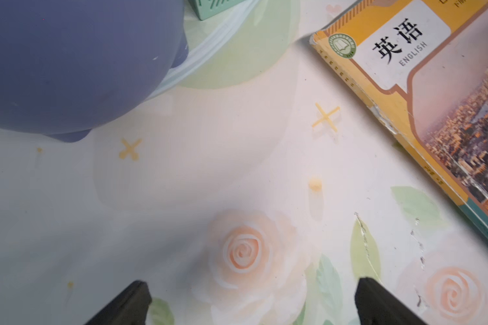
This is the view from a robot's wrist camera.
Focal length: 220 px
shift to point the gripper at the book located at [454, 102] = 18.6 cm to the right and 3.4 cm up
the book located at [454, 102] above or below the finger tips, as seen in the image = above
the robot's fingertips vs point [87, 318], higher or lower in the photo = higher
